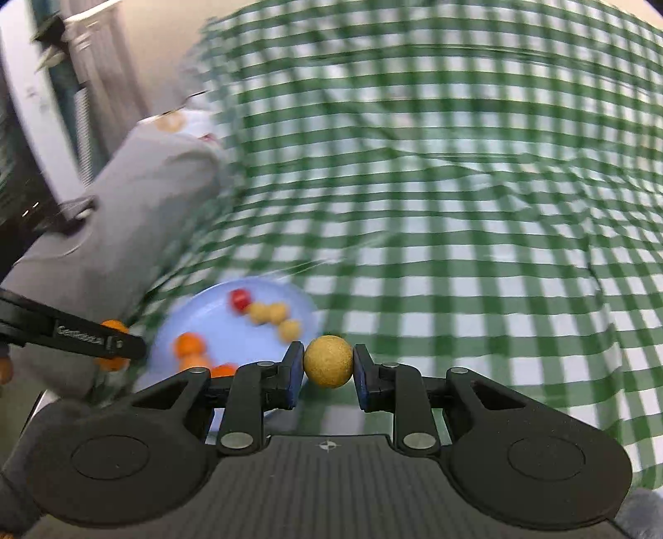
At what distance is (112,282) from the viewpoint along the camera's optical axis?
36.0 centimetres

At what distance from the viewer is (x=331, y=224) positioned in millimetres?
477

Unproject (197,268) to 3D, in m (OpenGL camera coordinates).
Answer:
(-0.204, 0.016, -0.451)

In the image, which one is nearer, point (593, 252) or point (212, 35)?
point (593, 252)

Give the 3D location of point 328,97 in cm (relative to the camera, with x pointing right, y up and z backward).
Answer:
(-0.2, 36.3, -55.1)

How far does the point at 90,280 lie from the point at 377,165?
519mm

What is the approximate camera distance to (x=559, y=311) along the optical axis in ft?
0.953

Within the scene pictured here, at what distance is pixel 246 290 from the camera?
0.371m

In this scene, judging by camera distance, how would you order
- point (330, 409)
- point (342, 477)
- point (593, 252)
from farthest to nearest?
point (593, 252)
point (330, 409)
point (342, 477)

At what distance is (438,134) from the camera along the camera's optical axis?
539mm

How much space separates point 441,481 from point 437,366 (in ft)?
0.842

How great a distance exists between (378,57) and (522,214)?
398mm

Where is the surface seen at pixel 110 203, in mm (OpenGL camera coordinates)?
(-330, 113, -374)

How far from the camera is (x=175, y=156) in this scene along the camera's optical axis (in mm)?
482

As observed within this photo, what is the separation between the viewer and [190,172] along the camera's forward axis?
1.666ft

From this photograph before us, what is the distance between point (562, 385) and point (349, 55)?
64.0 centimetres

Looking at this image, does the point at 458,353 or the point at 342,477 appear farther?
the point at 458,353

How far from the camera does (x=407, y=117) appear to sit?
542 millimetres

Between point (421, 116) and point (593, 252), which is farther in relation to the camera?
point (421, 116)

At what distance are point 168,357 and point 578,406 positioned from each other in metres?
0.444

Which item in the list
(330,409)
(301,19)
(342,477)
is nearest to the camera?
(342,477)

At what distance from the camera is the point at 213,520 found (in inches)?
1.36

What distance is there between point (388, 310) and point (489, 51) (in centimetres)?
53.9
